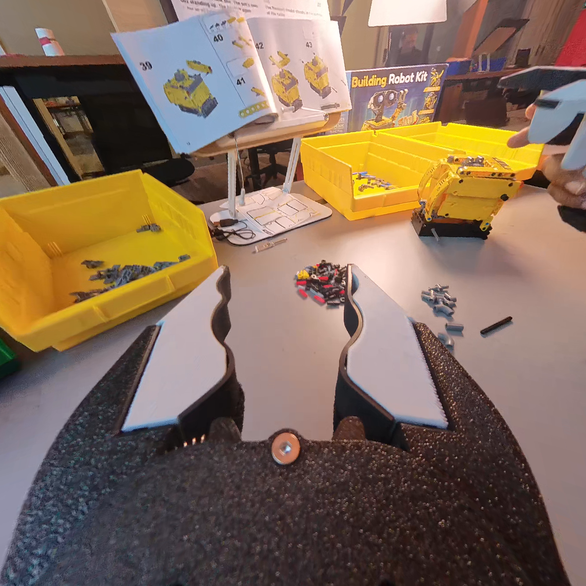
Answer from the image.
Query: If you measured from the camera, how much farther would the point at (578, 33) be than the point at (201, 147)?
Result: 13.5 inches
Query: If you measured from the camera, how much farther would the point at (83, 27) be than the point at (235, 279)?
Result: 80.4 inches
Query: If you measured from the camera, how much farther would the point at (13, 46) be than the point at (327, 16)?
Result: 72.2 inches
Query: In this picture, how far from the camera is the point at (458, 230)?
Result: 16.1 inches
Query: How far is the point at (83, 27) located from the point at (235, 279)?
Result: 150.9 inches
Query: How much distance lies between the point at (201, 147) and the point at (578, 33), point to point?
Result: 43.2 inches
